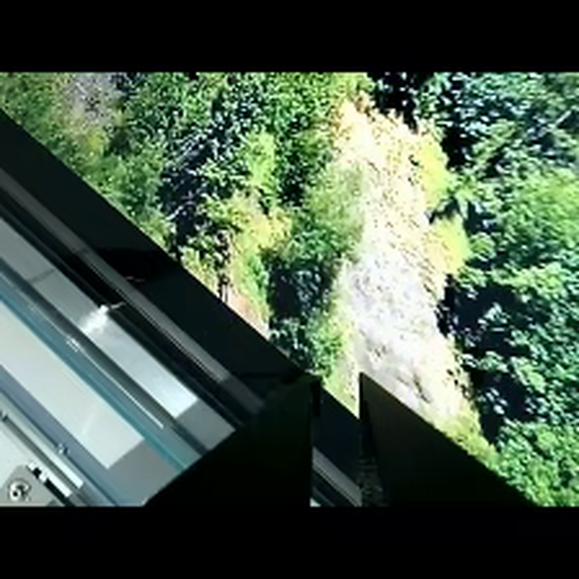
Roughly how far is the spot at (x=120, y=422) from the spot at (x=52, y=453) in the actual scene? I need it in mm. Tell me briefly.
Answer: roughly 57 mm
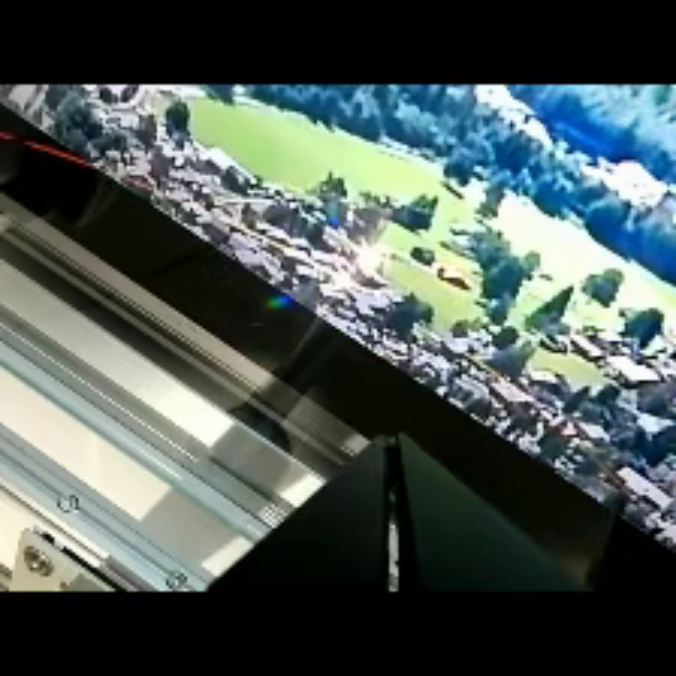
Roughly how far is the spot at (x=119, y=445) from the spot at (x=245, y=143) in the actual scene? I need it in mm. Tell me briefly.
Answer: roughly 153 mm
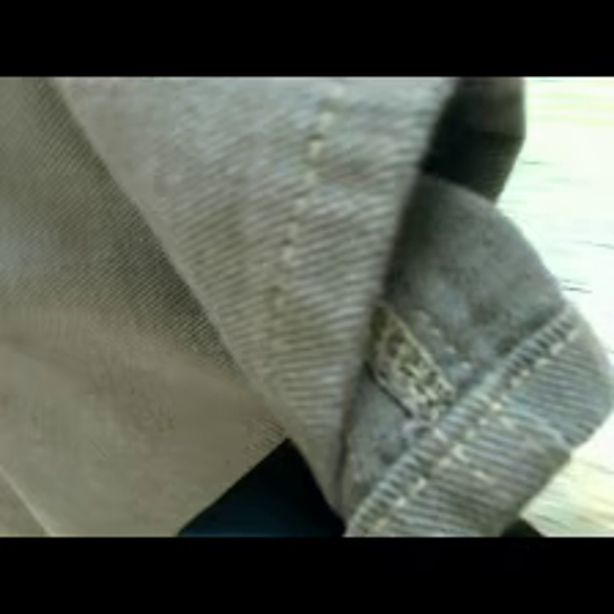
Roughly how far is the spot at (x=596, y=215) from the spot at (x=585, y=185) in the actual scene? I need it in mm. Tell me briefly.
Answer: roughly 14 mm
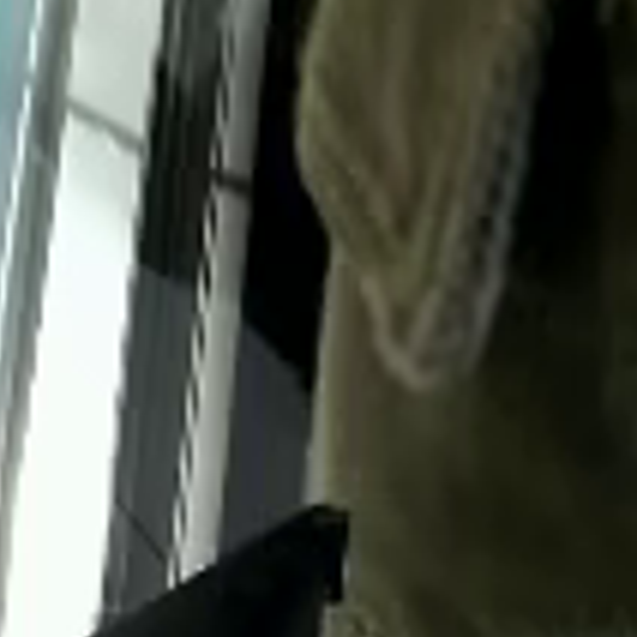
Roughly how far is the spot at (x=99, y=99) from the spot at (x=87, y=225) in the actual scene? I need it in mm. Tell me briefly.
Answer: roughly 37 mm
